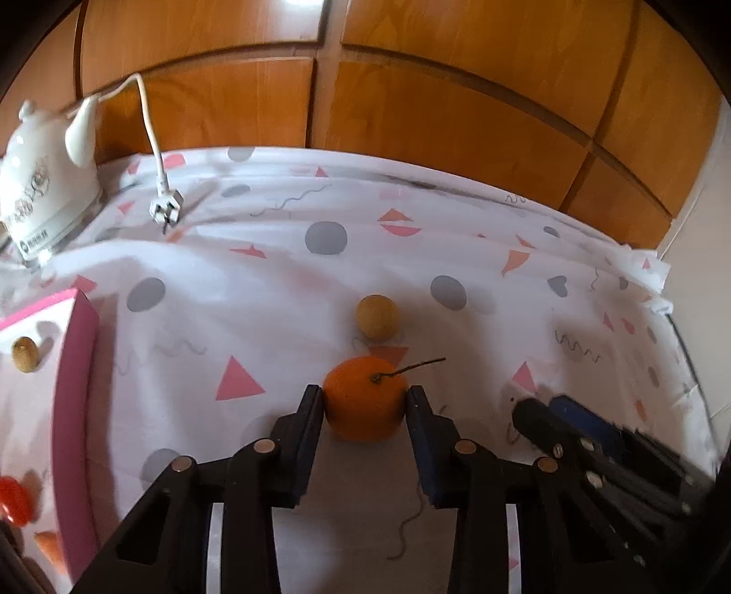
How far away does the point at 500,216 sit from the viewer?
0.969 ft

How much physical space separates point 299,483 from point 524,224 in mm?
364

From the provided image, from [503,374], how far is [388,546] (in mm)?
127

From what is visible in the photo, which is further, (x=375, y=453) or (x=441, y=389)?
(x=441, y=389)

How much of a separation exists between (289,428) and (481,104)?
14.37 inches

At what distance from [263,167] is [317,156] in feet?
0.20

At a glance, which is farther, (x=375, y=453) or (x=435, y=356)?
(x=435, y=356)

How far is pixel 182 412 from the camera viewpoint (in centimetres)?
11.2

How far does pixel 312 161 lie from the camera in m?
0.27

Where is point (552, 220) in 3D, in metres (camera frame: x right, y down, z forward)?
(0.280, -0.145, 0.327)

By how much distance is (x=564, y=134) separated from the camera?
0.802 ft

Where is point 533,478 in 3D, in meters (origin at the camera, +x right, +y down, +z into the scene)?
(0.051, 0.048, 0.062)

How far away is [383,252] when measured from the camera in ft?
0.68

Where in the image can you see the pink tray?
(76, 411)

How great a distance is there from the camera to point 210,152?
9.40 inches

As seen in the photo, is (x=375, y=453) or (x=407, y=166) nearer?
(x=375, y=453)

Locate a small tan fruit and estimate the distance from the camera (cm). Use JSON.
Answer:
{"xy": [376, 316], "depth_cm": 15.8}

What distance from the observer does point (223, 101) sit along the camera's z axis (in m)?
0.22

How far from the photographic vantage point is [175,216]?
20.1 cm

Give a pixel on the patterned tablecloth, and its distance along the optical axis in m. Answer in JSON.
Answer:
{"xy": [274, 283], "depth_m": 0.172}

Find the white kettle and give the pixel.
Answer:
(44,182)
